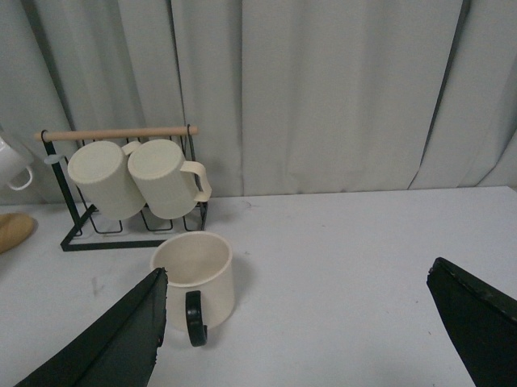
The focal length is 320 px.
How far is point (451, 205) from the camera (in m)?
0.608
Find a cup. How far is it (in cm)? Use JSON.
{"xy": [196, 257], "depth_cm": 42.7}
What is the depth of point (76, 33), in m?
0.445
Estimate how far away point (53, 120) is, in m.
0.527
